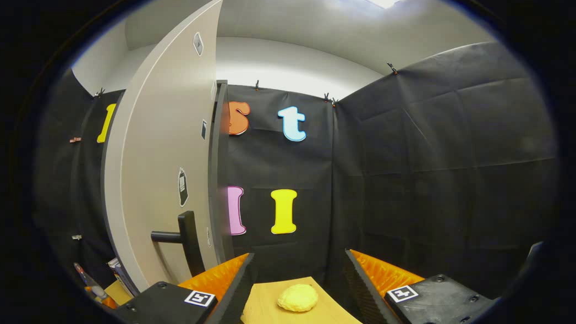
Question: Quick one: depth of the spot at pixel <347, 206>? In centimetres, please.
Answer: ~93.5 cm

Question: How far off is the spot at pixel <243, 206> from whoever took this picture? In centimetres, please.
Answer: ~91.1 cm

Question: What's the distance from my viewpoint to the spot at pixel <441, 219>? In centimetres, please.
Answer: ~42.0 cm

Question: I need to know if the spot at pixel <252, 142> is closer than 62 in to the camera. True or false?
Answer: True

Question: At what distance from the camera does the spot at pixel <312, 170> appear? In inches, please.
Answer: ~42.3 in

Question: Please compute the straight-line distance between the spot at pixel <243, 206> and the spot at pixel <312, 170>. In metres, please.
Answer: ~0.479 m

